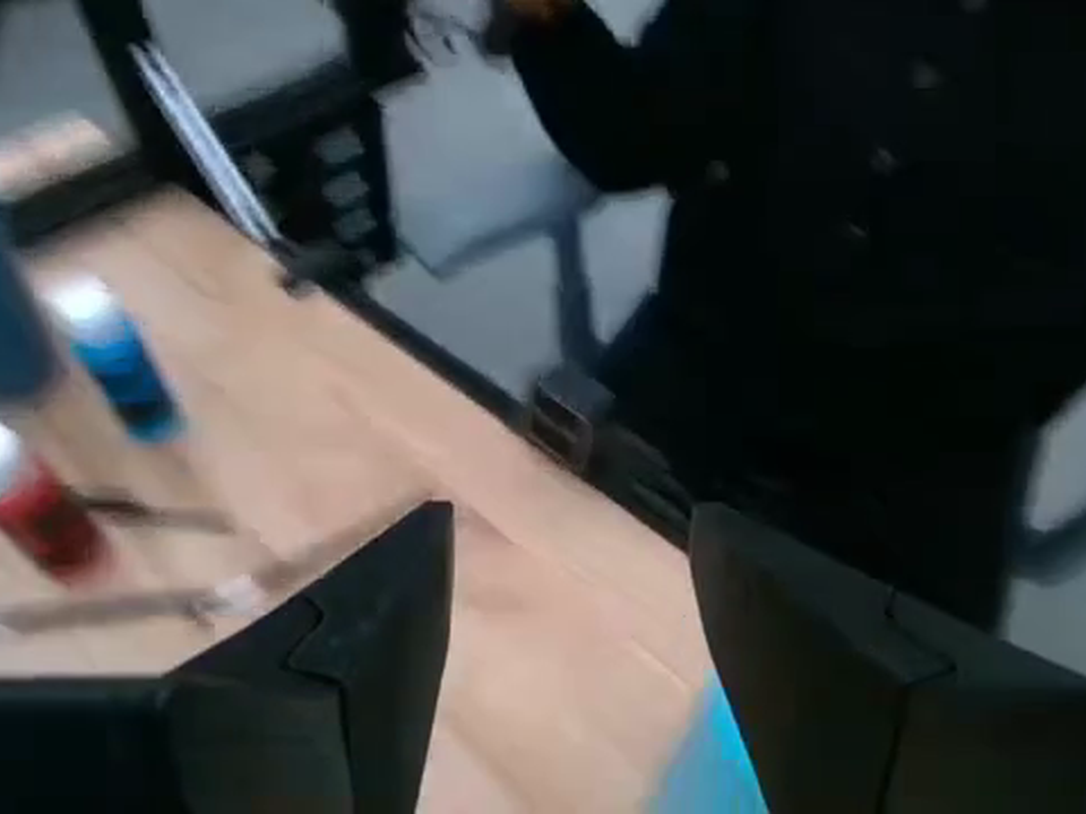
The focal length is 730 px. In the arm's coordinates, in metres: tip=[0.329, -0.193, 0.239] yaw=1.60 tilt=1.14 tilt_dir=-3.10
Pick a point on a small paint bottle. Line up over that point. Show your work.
Small paint bottle: pixel (100, 328)
Going straight down, the gripper lands: below the image
Error right in the image ≈ -0.230 m
Error up in the image ≈ 0.238 m
Image right, in the arm's axes = (cos(yaw), sin(yaw)) = (cos(1.60), sin(1.60)) = (-0.029, 1.000)
Image up, in the arm's axes = (-sin(yaw), cos(yaw)) = (-1.000, -0.029)
Move = error right × image right + error up × image up = -0.230 × (-0.029, 1.000) + 0.238 × (-1.000, -0.029) = (-0.231, -0.237) m
Goal = tip + move = (0.329, -0.193) + (-0.231, -0.237) = (0.098, -0.430) m
Distance to move = √((-0.231)² + (-0.237)²) = 0.331 m
Lined up before moving (within 0.02 m)? 0.331 ≥ 0.02, so no
